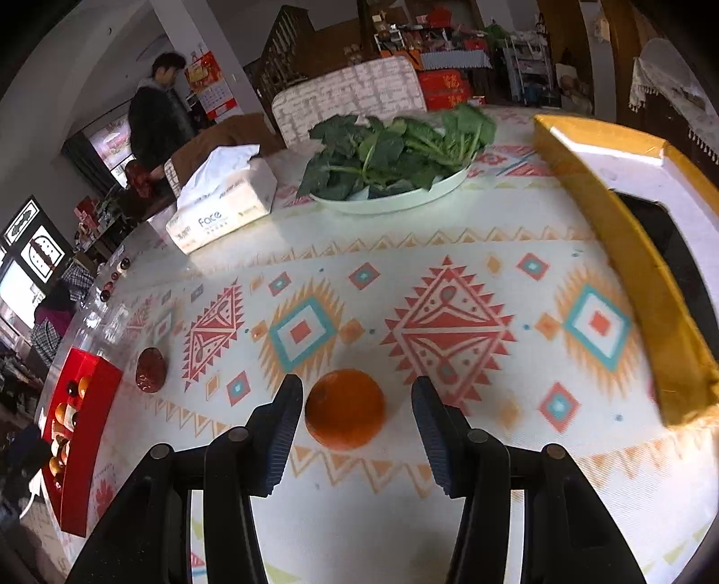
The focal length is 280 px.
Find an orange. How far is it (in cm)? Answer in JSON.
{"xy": [345, 404], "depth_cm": 10.5}
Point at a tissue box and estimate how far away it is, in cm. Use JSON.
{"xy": [246, 197], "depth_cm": 27.6}
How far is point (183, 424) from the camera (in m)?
0.162
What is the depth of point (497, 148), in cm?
24.7
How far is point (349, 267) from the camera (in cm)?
19.9
